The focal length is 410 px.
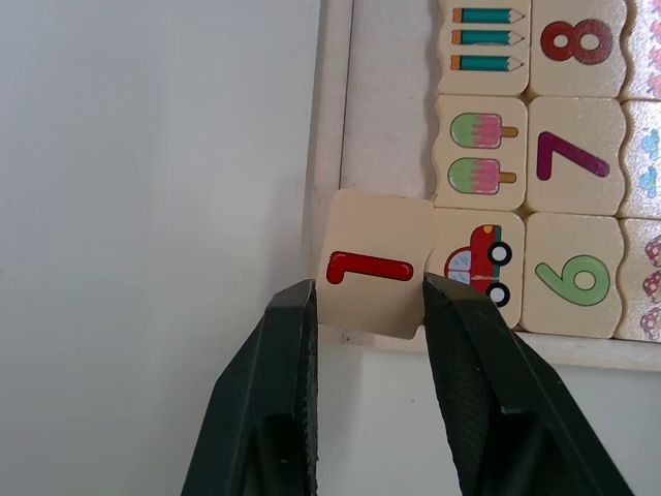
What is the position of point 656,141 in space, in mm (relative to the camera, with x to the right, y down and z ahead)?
(98, -32, 120)

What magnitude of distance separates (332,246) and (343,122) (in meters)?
0.05

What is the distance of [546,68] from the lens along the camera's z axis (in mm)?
125

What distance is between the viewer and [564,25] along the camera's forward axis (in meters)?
0.12

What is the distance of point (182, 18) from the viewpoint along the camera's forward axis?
0.14 metres

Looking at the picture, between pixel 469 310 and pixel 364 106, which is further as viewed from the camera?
pixel 364 106

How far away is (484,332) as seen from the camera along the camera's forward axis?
70 mm

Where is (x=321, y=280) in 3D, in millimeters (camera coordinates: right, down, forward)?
(-2, 8, 97)

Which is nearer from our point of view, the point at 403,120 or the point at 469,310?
the point at 469,310

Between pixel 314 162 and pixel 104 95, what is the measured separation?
0.261ft

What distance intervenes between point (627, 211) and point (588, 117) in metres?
0.03

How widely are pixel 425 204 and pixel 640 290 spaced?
7.7 centimetres

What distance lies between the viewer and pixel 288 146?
135mm

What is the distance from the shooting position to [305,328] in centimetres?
7.5

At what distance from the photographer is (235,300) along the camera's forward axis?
0.13 meters

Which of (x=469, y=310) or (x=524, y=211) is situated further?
(x=524, y=211)

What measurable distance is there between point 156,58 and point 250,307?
0.09 metres

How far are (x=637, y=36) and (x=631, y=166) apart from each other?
0.04 m

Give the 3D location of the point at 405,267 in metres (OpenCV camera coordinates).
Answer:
(0.017, 0.005, 0.094)

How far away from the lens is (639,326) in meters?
0.12

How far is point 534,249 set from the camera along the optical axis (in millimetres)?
122
